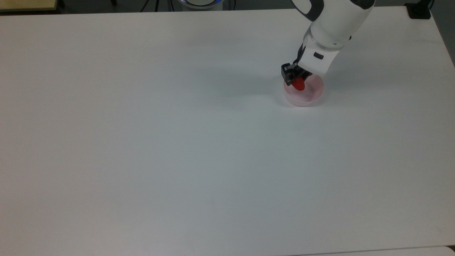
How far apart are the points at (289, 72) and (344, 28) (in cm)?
20.8
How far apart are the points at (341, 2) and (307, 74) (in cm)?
31.1
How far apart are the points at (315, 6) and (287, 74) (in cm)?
21.6
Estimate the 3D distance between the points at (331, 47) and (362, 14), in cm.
10.3
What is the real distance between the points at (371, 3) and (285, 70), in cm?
26.4
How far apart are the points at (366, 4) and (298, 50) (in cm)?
21.8
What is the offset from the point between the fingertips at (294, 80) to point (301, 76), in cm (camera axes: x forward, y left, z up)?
0.0, -1.9, 1.0
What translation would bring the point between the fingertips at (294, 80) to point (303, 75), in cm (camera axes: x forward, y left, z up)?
-1.3, -2.2, 1.3
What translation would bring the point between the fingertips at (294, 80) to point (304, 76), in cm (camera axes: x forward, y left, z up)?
-1.4, -2.4, 0.9
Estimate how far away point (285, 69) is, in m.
0.799
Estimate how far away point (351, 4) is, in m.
0.570
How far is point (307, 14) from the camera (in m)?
0.649
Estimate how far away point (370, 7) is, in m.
0.584
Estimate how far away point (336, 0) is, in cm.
58.5
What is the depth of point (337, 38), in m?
0.654
